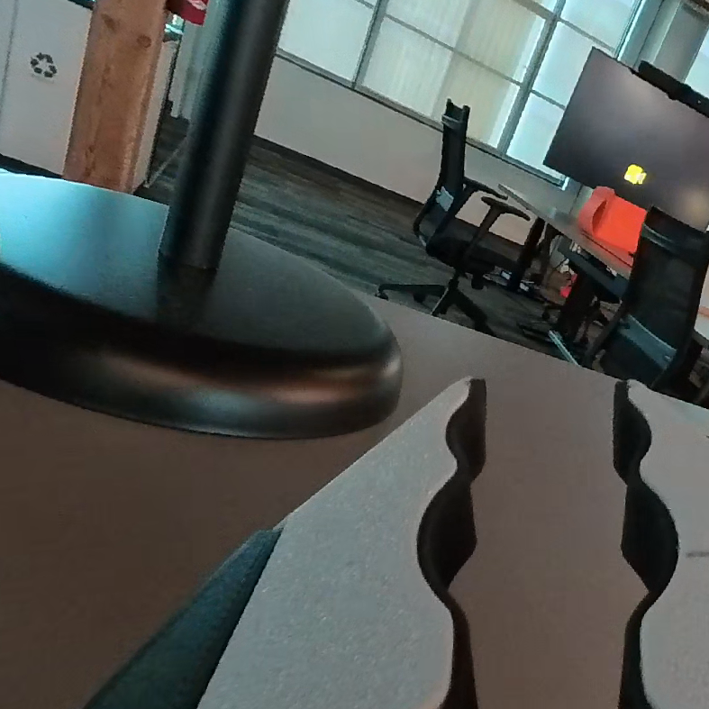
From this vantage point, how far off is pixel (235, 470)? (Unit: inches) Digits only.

12.2

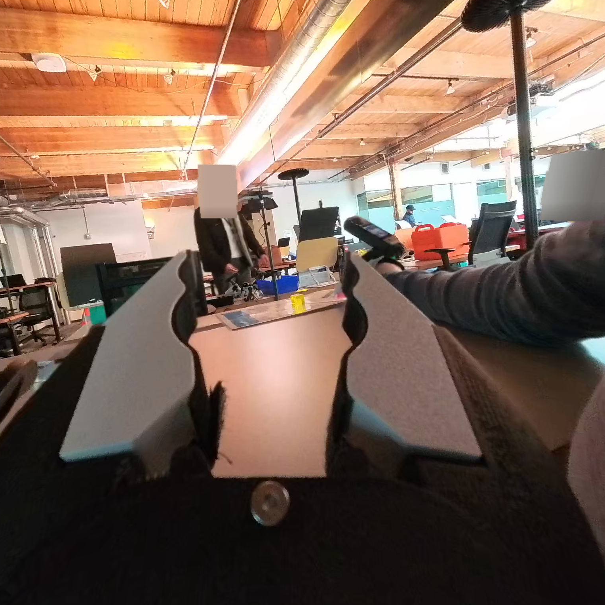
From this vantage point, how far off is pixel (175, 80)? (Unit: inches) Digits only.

158.0

